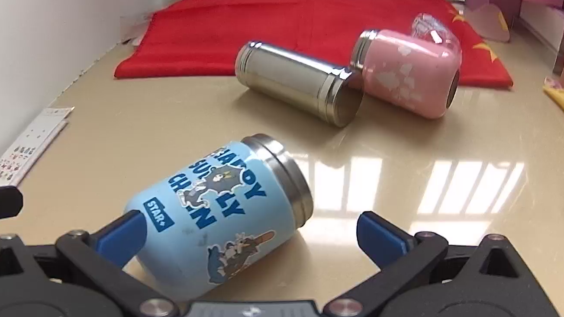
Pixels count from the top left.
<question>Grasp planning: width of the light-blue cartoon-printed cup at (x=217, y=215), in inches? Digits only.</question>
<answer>3.0</answer>
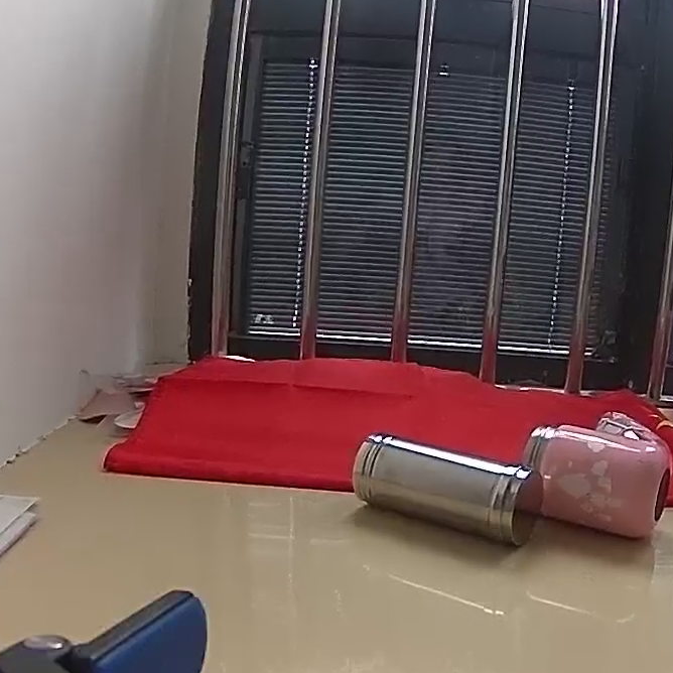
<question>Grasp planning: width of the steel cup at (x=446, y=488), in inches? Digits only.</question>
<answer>2.2</answer>
